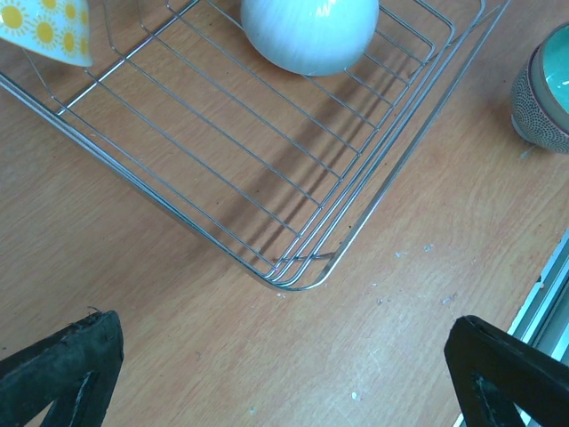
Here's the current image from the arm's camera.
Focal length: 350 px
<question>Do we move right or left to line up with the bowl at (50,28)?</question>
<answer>left</answer>
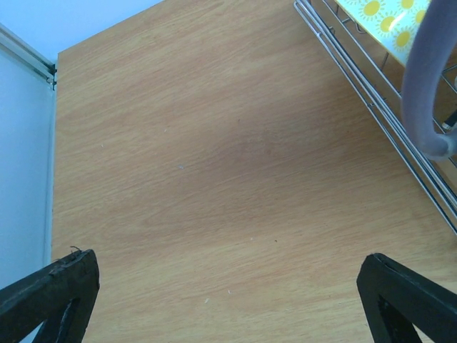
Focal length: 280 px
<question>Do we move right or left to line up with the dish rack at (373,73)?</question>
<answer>right</answer>
